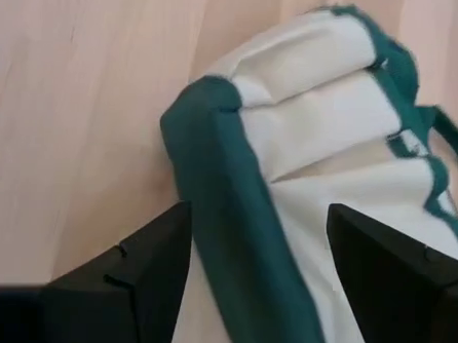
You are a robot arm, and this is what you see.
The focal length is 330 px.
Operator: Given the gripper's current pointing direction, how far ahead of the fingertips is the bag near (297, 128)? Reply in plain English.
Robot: In the gripper's forward direction, the gap from the tips to the bag near (297, 128) measures 2 in.
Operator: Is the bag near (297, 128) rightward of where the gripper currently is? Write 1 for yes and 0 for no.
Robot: 1
